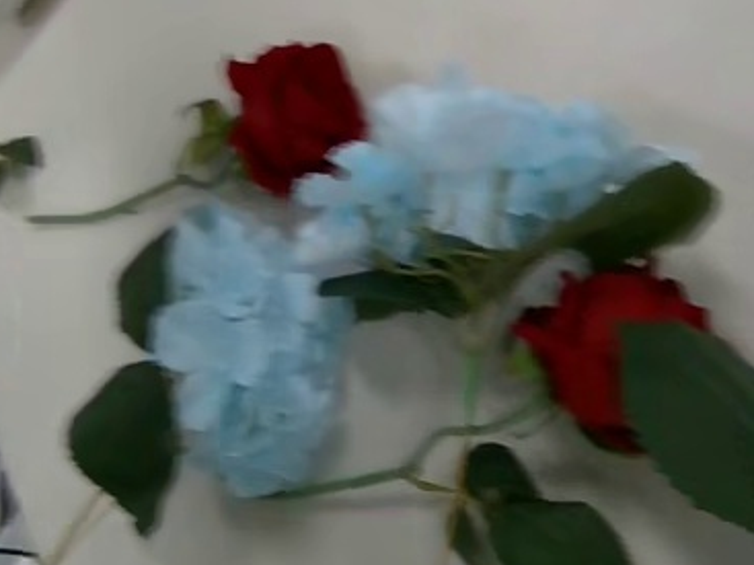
Input: Length of the blue flower @ (255, 356) (millimetres)?
Output: 141 millimeters
Input: The blue flower @ (255, 356) — how wide is it in reality (millimetres)?
Output: 98 millimeters
Input: closer one? the red rose @ (290, 109) / the blue flower @ (255, 356)
Output: the blue flower
